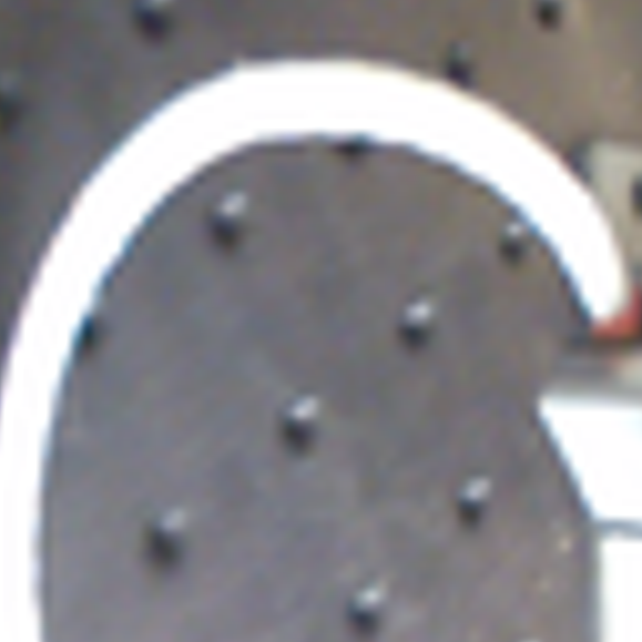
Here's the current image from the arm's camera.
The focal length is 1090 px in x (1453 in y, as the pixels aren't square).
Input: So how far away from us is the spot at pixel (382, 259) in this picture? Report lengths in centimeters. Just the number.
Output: 16.0
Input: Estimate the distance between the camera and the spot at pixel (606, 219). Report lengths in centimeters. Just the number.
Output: 18.3
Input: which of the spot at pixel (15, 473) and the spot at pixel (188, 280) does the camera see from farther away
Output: spot at pixel (188, 280)
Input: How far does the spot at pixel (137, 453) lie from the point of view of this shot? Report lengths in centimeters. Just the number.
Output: 13.7
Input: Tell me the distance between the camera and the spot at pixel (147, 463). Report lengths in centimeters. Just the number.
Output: 13.8
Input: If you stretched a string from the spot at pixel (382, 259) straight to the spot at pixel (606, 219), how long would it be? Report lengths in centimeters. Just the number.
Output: 4.7
